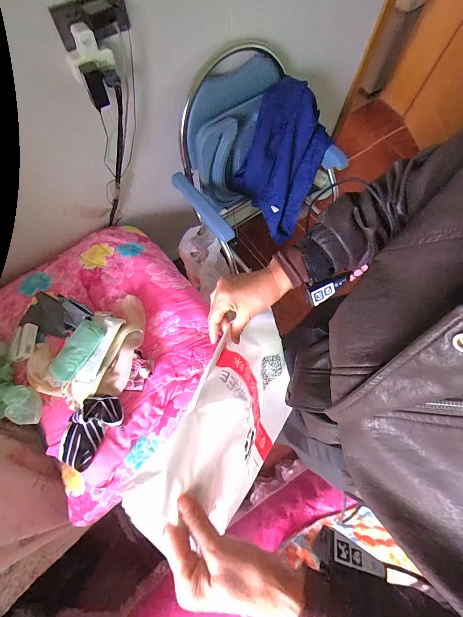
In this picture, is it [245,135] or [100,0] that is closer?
[100,0]

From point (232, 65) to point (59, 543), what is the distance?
1.401m

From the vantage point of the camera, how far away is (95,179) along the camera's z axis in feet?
2.883

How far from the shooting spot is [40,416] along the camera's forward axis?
0.709 meters

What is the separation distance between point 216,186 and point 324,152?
39.6 cm

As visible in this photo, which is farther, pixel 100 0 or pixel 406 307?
pixel 100 0

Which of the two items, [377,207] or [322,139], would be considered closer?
[377,207]

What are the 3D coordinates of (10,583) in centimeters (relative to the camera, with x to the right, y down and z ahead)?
(-47.4, 59.0, 62.2)

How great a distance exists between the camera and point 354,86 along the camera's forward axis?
1627 millimetres

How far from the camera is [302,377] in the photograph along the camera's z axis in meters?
0.433

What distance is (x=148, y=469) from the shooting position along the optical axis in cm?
32.0

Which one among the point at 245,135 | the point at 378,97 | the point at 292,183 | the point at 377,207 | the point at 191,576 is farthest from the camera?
the point at 378,97

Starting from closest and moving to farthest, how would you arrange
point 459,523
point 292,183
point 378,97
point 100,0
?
1. point 459,523
2. point 100,0
3. point 292,183
4. point 378,97

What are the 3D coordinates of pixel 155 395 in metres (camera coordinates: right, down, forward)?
(-0.202, 0.231, 0.769)

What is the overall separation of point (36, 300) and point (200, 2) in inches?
35.62

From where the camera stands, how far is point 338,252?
413mm

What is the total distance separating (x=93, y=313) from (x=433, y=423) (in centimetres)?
80.7

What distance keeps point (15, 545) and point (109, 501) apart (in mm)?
192

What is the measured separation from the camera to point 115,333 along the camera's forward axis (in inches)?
29.68

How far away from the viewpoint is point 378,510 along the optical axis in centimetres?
21.5

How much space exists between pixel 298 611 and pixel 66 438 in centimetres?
64.4

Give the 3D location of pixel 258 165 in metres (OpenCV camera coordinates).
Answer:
(0.093, -0.497, 1.008)

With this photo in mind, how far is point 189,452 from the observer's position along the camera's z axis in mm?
314
